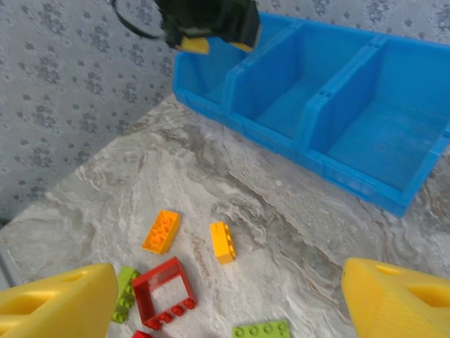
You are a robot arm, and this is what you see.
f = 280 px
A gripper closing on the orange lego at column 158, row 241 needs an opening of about 3.8 cm.
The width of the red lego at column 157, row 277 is 6.9 cm.
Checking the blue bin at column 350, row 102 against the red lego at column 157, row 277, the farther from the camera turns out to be the blue bin.
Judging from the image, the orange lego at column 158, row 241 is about 6.4 cm long.
